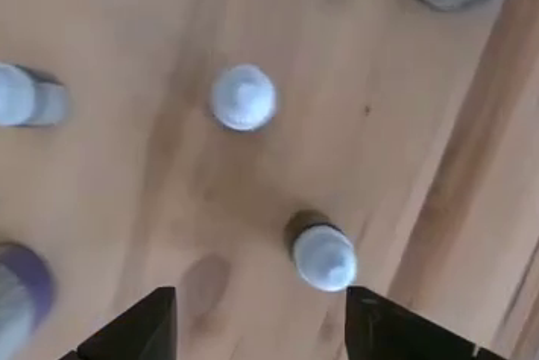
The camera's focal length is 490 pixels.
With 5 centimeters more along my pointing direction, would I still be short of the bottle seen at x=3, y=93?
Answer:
No
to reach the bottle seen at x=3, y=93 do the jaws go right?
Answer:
No
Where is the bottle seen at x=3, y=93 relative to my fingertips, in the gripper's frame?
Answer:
6.8 centimeters to the left; 4.2 centimeters up; 3.8 centimeters forward
